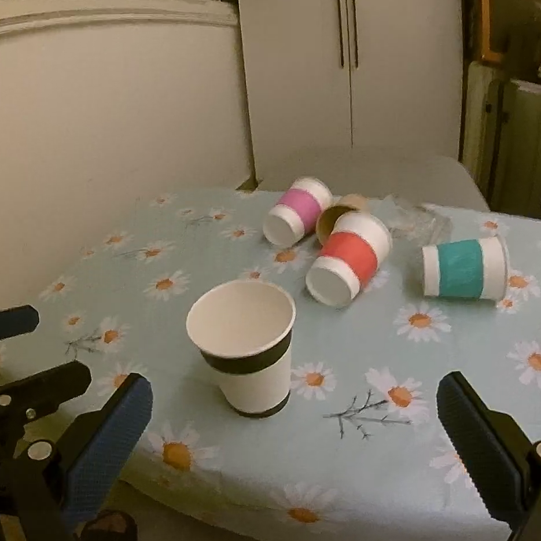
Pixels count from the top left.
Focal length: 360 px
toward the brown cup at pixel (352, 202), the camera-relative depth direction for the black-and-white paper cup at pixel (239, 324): farther
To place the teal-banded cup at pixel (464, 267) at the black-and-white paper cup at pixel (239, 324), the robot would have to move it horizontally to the left in the image.
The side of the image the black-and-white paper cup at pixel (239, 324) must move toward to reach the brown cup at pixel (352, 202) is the right.
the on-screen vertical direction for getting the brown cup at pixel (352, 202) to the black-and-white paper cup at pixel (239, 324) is down
